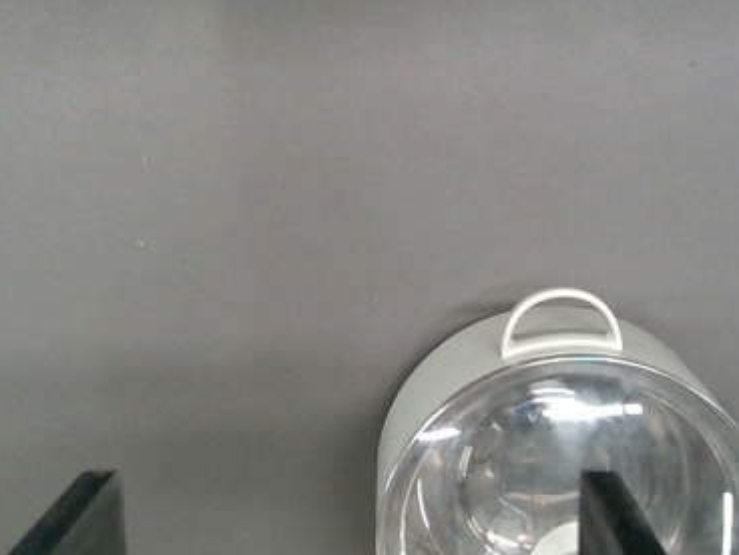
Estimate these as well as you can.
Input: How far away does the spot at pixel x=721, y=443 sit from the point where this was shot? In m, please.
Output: around 0.464 metres
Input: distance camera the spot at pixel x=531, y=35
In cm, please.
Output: around 54.5 centimetres
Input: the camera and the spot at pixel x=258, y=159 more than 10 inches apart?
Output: yes
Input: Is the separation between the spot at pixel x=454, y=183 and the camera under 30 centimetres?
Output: no
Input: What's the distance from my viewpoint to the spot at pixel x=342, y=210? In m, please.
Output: around 0.574 metres
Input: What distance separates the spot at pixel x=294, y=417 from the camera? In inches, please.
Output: around 23.8 inches
